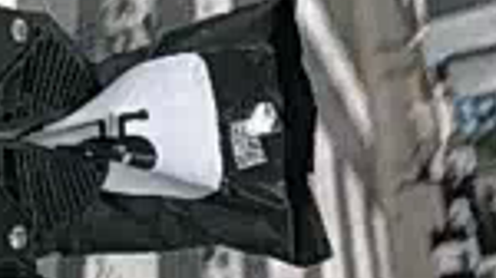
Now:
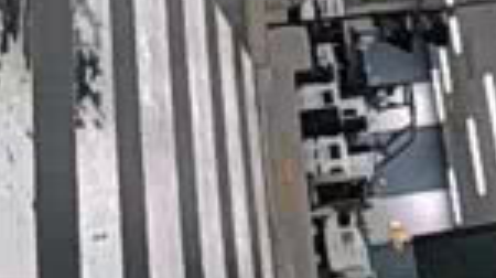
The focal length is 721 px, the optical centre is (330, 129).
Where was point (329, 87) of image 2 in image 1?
[466, 247]
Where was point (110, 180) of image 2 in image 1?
out of view
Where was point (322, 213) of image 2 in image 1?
out of view
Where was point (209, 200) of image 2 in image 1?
out of view
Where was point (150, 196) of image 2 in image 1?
out of view
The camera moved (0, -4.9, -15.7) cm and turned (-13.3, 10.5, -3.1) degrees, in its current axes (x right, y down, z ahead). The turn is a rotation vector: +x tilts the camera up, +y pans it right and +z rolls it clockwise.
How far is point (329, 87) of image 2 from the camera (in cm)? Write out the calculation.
Same point in image 1: (466, 247)
Lens distortion: small
Corrected for the turn = (466, 247) rotated by (13.3, -10.5, 3.1) degrees = (329, 81)
Shift in y = 81 − 87 = -6 px, too small to triangulate
Estimated depth ≈ 821.9 cm
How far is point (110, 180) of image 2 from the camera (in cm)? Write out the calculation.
Same point in image 1: out of view, so can't triangulate
Estimated depth ≈ 294.9 cm
